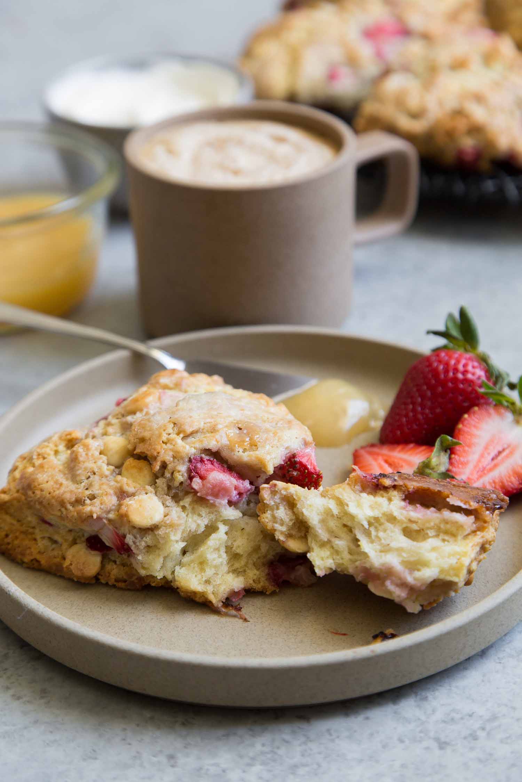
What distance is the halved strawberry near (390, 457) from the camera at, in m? 0.44 meters
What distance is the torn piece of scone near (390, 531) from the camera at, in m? 0.39 meters
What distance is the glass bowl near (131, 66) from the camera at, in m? 0.70 meters
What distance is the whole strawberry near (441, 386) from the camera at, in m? 0.45 meters
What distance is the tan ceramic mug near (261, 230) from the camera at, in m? 0.51 meters
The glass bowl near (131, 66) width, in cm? 10 centimeters
